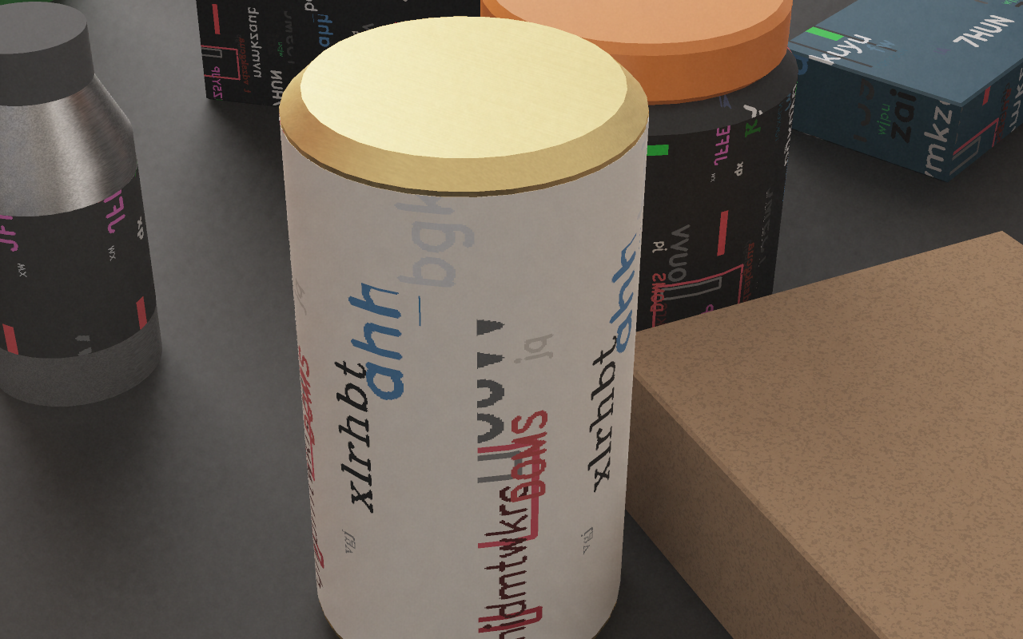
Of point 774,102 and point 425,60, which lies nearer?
point 425,60

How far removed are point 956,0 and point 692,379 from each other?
269 millimetres

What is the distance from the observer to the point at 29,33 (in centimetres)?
37.1

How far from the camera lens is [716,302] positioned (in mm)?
393

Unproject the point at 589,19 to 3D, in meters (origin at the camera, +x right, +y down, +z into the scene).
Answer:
(0.018, -0.068, 0.366)

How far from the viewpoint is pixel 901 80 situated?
507 mm

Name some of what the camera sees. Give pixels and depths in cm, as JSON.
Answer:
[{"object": "can", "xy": [466, 324], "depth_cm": 27.6}]

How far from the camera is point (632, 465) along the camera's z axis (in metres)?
0.366

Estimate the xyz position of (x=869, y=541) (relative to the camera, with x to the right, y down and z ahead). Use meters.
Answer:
(0.068, 0.043, 0.308)

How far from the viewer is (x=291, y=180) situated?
28.2cm

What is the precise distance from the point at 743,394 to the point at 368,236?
0.364 ft

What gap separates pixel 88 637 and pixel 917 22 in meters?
0.348

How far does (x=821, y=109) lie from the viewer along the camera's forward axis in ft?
1.729

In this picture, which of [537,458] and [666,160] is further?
[666,160]

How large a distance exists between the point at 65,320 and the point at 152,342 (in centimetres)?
2.9

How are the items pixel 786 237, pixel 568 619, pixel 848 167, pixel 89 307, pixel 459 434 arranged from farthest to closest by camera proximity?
pixel 848 167 > pixel 786 237 > pixel 89 307 > pixel 568 619 > pixel 459 434

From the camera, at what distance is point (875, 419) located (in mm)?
340

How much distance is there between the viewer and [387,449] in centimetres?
29.5
